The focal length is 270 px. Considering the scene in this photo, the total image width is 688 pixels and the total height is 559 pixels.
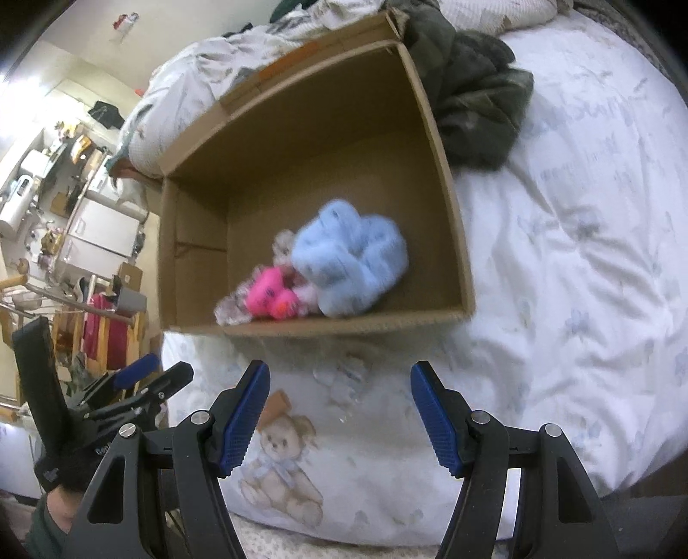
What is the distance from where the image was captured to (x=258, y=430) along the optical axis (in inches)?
9.65

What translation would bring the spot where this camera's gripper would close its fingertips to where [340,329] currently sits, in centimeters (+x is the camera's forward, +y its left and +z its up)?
(0.8, 0.2, 2.0)

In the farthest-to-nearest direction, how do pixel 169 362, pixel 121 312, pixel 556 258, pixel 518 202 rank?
pixel 121 312 → pixel 169 362 → pixel 518 202 → pixel 556 258

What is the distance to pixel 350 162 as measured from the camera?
0.788 feet

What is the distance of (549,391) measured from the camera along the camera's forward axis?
138mm

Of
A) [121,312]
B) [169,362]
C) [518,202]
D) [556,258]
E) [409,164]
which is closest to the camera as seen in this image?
[556,258]

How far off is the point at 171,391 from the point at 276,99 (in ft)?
0.789

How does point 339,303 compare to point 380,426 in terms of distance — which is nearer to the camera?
point 339,303

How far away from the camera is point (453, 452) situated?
0.211 feet

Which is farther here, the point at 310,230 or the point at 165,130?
the point at 165,130

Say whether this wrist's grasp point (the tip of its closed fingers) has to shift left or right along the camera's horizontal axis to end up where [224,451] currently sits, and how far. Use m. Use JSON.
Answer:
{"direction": "left", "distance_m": 0.036}

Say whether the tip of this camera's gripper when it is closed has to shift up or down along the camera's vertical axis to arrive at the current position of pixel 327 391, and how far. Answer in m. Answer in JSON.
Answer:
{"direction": "down", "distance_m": 0.046}

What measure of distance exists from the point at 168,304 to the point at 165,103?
0.537m

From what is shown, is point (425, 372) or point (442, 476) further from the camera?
point (442, 476)

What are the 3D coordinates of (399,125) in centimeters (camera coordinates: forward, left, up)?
(20.9, -5.4, 16.4)

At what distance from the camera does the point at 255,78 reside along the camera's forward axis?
27.0 centimetres

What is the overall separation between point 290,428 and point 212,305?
171 millimetres

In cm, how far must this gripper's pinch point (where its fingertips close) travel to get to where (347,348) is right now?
9.4

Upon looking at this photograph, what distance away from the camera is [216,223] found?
30.6 centimetres

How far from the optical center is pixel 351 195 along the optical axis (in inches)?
9.44

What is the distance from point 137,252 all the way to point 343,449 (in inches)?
108.84

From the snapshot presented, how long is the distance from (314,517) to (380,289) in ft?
0.744

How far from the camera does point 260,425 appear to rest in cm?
24.3

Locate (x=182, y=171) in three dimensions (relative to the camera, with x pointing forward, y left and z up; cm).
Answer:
(23.6, 18.1, 14.3)

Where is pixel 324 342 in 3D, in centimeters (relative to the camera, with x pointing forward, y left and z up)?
(23.6, 1.6, -4.0)

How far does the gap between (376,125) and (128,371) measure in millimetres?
337

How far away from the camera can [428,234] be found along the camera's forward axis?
20.7cm
